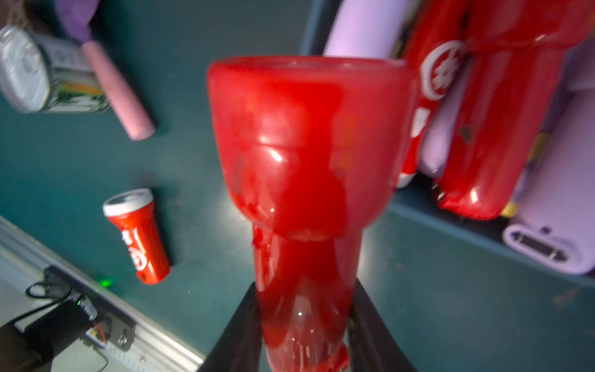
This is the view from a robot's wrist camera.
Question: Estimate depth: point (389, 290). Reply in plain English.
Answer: Point (389, 290) sits about 9.0 in away.

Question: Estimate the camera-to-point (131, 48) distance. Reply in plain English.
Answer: 9.4 in from the camera.

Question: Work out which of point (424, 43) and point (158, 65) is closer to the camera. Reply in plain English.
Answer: Point (424, 43) is nearer.

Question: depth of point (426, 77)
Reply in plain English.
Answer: Point (426, 77) sits about 5.1 in away.

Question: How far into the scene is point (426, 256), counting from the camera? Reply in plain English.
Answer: Depth: 8.3 in.

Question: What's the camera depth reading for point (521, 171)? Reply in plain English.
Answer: Depth: 5.1 in.

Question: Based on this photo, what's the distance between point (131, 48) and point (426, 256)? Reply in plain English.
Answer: That's roughly 15.3 in.

